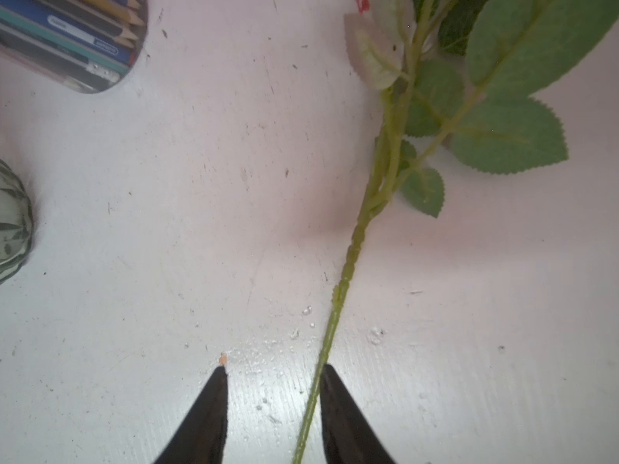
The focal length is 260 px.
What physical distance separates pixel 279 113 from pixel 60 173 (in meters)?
0.165

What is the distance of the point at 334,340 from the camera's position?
152mm

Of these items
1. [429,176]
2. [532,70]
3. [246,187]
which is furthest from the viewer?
[246,187]

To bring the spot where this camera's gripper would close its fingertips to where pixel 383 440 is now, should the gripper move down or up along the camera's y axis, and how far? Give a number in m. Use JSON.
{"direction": "down", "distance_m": 0.059}

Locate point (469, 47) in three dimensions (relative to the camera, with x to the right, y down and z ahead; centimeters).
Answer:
(6.1, -6.7, 11.0)

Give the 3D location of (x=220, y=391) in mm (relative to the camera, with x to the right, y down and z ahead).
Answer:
(-28, 47, 79)

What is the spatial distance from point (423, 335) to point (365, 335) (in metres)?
0.029

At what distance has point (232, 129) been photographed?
15.0cm

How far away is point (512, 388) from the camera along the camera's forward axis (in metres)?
0.144

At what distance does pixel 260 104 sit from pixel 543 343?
0.184m

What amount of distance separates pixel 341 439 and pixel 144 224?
160 millimetres

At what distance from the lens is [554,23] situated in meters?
0.098

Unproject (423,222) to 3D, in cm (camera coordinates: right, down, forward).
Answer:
(5.7, -0.5, 14.3)

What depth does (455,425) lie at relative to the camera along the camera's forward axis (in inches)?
5.83

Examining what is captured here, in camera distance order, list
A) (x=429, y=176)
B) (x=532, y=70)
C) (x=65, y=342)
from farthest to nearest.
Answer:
(x=65, y=342) > (x=429, y=176) > (x=532, y=70)

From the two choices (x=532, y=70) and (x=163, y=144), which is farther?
(x=163, y=144)

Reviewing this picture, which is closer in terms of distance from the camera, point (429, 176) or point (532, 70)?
point (532, 70)

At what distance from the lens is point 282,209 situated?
0.150 metres

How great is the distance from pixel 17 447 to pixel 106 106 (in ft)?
0.909

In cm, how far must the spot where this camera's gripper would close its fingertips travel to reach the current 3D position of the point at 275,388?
7.6

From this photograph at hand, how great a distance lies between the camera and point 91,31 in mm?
126

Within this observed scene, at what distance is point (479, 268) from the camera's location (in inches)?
5.58

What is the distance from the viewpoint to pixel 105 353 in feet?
0.562

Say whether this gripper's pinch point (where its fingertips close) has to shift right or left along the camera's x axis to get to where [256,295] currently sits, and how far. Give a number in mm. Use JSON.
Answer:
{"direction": "left", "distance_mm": 21}

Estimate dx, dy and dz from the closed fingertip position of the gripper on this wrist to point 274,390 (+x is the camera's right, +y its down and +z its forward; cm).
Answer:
(-1.0, 4.1, 6.4)

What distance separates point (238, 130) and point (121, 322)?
0.149 m

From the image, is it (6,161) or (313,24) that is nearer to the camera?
(313,24)
